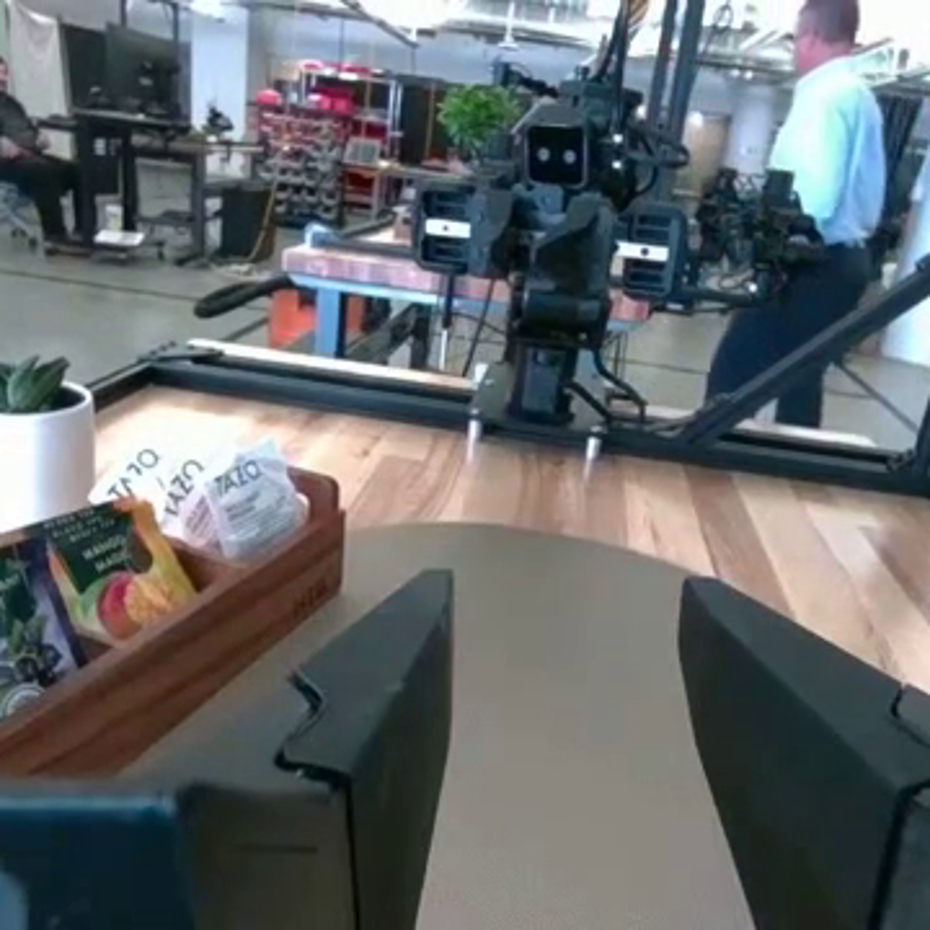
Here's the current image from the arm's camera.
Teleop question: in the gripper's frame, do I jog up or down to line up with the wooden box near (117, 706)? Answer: It's down in the gripper's frame.
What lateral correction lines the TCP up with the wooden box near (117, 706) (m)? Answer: That's 0.157 m left.
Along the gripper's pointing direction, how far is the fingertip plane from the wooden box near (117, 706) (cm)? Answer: Still 16.5 cm.
